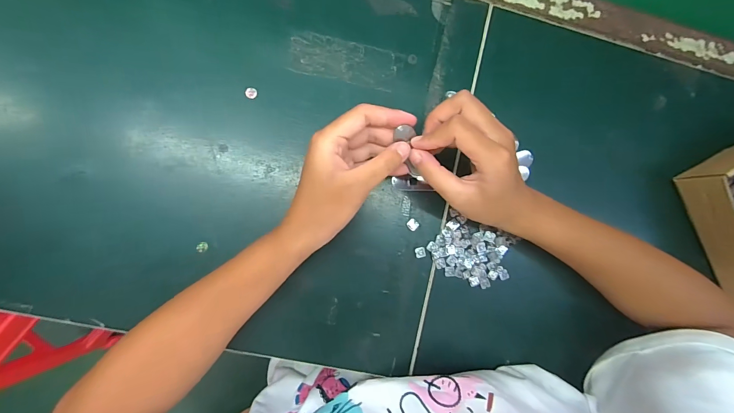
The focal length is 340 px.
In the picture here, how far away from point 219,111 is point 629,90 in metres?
0.44

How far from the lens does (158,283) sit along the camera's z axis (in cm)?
31.8

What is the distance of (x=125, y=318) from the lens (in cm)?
31.1

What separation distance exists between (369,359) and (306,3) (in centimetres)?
35.9

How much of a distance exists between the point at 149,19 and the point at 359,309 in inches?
13.52

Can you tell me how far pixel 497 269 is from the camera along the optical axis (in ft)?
1.15

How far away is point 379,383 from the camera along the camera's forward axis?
0.33 meters

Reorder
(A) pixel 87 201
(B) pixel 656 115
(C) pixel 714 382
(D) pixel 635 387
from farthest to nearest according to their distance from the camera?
(B) pixel 656 115, (A) pixel 87 201, (D) pixel 635 387, (C) pixel 714 382

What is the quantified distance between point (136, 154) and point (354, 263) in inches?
9.11

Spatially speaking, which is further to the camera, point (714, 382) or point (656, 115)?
point (656, 115)

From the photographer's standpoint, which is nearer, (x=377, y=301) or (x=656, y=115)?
(x=377, y=301)

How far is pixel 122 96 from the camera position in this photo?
1.035ft

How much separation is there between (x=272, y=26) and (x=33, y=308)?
0.34m

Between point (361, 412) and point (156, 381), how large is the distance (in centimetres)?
16.9

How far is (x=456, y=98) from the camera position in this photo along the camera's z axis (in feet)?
0.86

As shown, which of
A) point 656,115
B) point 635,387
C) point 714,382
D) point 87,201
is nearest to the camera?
point 714,382

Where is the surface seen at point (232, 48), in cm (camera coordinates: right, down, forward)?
(-13.1, -15.3, 32.5)

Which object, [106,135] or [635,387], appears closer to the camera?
[635,387]

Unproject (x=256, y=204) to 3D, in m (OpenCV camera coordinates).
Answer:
(-0.107, -0.002, 0.326)

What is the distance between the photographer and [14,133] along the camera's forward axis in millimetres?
303

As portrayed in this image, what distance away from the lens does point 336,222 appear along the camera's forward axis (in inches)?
10.39

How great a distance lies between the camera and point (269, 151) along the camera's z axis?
1.073 ft

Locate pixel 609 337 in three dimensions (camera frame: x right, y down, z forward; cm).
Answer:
(25.3, 13.7, 34.9)
